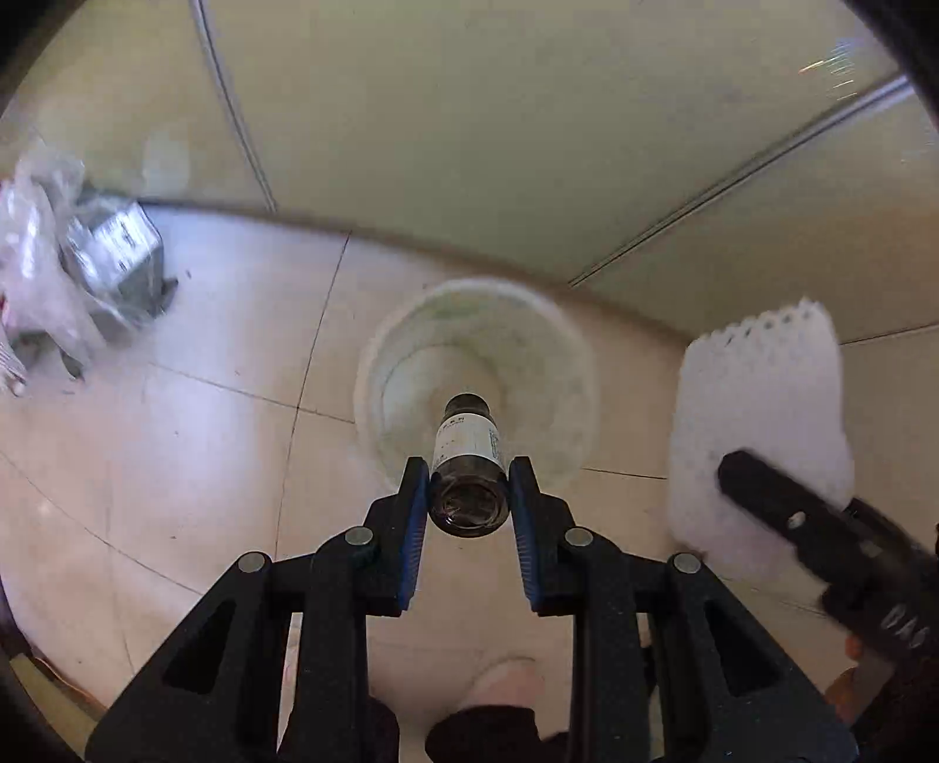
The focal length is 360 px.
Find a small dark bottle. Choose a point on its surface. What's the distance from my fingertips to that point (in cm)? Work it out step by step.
Where the fingertips would meet: at (470, 473), depth ~ 13.1 cm
Small dark bottle: at (468, 469), depth ~ 10.8 cm
Forward = object depth - fingertip depth = 10.8 - 13.1 = -2.3 cm
Right of the fingertips ~ -0.1 cm
Down from the fingertips ~ -0.7 cm
Straight-line distance = sqrt(forward**2 + right**2 + down**2) = sqrt((-2.3)**2 + (-0.1)**2 + (-0.7)**2) = 2.4 cm
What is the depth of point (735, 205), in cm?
22.6
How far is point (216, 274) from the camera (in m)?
0.34
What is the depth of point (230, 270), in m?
0.35
